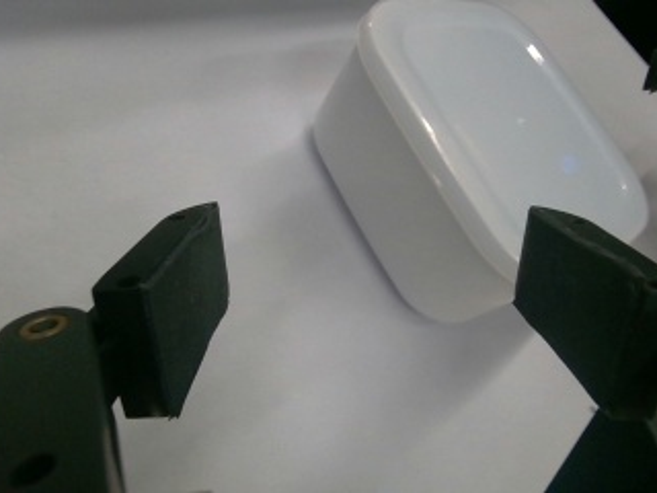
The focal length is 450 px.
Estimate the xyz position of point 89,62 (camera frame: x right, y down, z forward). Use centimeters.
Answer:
(-9.2, -7.1, 17.3)

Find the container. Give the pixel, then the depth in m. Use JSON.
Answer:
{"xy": [483, 155], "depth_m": 0.151}

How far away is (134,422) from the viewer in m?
0.13

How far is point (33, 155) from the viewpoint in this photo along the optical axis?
5.86 inches

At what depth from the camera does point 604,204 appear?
175mm

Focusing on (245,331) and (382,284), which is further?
(382,284)

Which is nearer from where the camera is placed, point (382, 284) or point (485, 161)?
point (485, 161)

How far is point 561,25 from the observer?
40.9 cm

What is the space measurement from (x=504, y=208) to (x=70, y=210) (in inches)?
5.53

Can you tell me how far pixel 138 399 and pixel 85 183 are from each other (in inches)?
4.08

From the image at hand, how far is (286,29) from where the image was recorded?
23.3cm

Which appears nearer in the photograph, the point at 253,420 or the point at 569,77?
the point at 253,420

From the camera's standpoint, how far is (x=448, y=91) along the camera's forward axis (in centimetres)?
15.7

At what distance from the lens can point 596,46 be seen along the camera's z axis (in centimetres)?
42.9

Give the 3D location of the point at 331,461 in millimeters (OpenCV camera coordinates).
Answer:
(1, 71, 147)

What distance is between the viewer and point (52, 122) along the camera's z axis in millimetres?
156

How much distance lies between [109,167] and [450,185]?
117 millimetres
